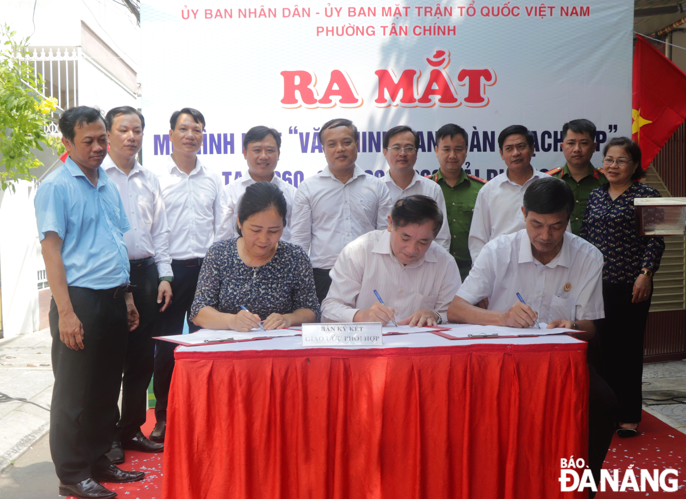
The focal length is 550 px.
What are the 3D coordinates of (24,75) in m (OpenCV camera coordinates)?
(-2.37, -1.30, 4.12)

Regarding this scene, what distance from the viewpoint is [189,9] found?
379 centimetres

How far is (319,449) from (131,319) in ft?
5.00

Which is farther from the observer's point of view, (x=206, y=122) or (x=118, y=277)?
(x=206, y=122)

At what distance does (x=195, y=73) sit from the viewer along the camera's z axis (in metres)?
3.83

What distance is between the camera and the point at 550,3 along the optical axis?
12.8ft

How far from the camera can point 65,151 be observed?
17.0 ft

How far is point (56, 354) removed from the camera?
2.52 metres

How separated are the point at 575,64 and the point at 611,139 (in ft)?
2.18

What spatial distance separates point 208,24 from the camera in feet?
12.5

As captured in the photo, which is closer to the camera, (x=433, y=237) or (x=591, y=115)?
(x=433, y=237)

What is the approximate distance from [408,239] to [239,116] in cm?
198

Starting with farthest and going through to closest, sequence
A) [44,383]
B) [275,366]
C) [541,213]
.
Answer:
[44,383] > [541,213] > [275,366]

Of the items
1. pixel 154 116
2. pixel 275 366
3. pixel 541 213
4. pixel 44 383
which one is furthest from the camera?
pixel 44 383

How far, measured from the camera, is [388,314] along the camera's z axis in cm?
234

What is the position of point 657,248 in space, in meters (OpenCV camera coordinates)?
(1.81, 0.00, 3.20)

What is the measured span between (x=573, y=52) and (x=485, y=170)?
103 centimetres

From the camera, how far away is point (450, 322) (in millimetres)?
2652

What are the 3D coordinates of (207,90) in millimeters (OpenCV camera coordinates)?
(-944, -1104, 3855)

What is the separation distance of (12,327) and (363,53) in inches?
221

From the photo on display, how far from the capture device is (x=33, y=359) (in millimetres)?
5590

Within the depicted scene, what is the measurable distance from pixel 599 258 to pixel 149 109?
2976 mm

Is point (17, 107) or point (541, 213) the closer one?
point (541, 213)
